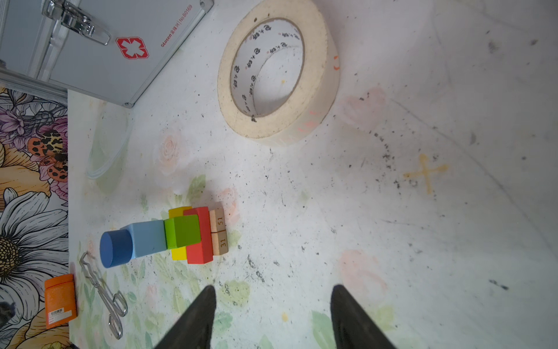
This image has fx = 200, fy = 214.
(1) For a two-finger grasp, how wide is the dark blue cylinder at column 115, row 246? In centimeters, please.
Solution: 3 cm.
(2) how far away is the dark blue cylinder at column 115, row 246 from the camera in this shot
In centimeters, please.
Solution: 17 cm.
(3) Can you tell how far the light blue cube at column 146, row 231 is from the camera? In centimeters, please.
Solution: 19 cm.
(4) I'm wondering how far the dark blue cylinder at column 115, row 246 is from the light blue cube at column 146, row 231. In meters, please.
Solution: 0.03 m.
